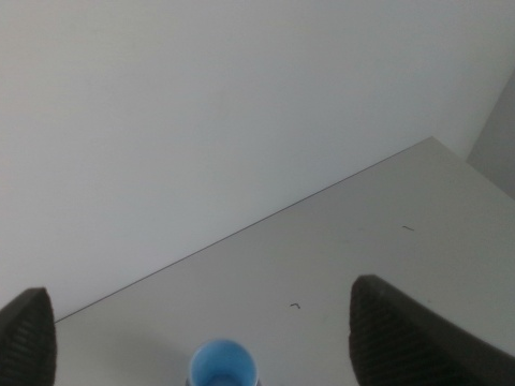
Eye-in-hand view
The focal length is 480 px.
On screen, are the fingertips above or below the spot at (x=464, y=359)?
above

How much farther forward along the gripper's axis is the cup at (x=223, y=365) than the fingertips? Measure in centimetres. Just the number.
31.9

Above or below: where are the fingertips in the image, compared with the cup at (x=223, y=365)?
above

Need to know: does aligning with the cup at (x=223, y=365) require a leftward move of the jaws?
no

